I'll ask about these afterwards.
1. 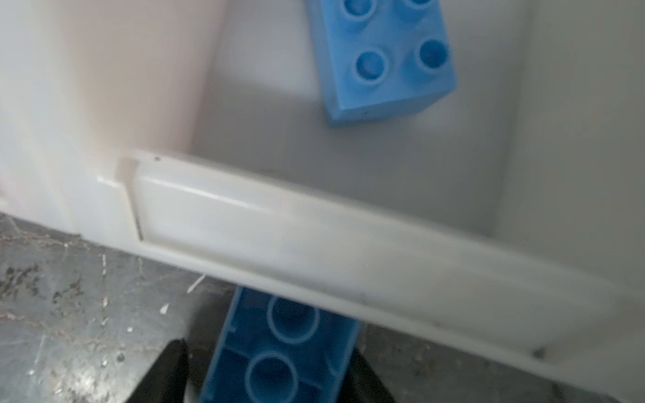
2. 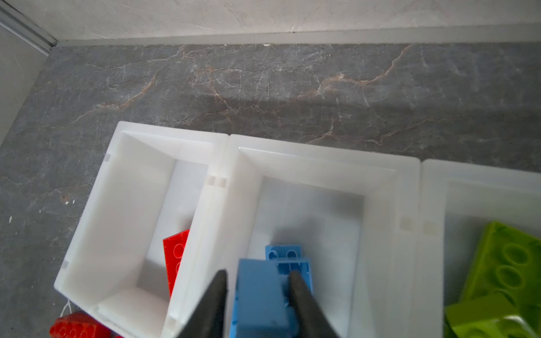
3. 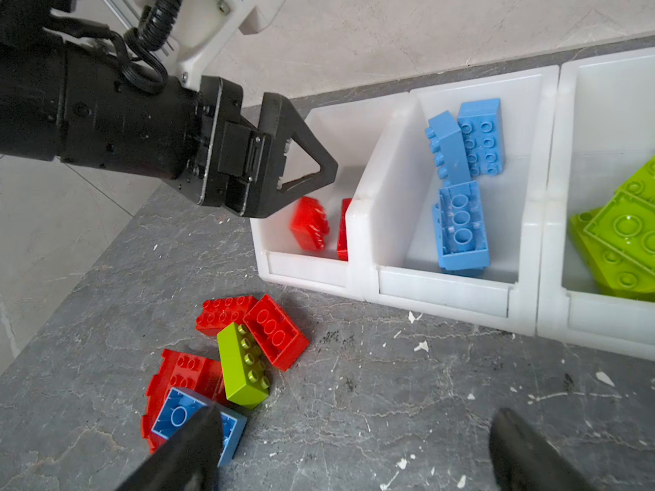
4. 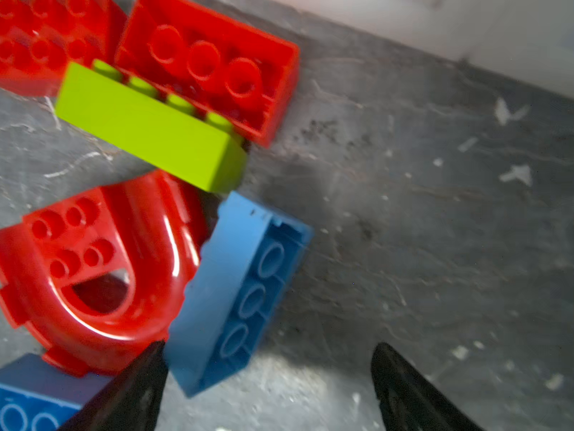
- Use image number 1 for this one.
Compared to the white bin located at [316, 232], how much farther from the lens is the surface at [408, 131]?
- 46 millimetres
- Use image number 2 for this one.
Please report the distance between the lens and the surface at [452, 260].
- 153 millimetres
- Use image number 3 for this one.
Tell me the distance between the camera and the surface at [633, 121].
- 223 millimetres
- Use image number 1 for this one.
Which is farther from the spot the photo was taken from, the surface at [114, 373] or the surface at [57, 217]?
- The surface at [114, 373]
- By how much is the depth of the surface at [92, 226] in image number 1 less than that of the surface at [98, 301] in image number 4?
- 55 millimetres
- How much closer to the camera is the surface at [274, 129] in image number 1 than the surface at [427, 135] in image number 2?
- 90 millimetres
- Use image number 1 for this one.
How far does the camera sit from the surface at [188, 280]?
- 97 millimetres
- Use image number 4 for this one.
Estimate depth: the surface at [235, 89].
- 89 millimetres
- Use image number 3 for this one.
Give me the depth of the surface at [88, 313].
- 524 millimetres
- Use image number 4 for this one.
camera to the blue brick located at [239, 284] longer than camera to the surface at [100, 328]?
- No
